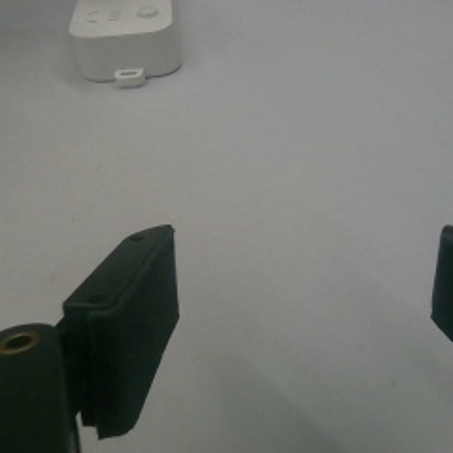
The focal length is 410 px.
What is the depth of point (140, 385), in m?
0.07
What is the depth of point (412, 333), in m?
0.16
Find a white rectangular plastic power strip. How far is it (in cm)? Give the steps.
Location: (123, 36)
Endpoints: (72, 44), (180, 44)
Apparent size = 180 - 72 = 108 px
Actual size ~ 6.8 cm
Distance from the camera = focal length * actual size / apparent size = 410 * 6.8 / 108 = 25.8 cm
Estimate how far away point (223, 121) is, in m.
0.25
